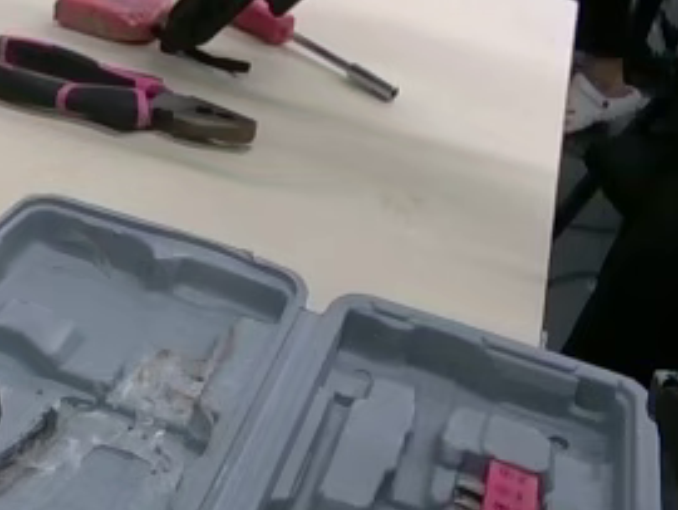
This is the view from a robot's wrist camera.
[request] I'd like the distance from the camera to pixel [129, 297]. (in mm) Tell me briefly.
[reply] From the lens, pixel [129, 297] is about 364 millimetres away.
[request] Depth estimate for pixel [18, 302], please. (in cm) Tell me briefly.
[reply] The distance between the lens and pixel [18, 302] is 33.0 centimetres.
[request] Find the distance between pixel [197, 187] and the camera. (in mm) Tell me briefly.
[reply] The camera sees pixel [197, 187] at a depth of 460 millimetres.
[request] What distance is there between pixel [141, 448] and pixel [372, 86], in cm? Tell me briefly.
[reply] The actual distance between pixel [141, 448] and pixel [372, 86] is close to 33.4 centimetres.
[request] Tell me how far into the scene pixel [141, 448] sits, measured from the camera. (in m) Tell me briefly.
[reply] In this image, the depth of pixel [141, 448] is roughly 0.300 metres.
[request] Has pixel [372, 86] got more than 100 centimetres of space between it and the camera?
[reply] No
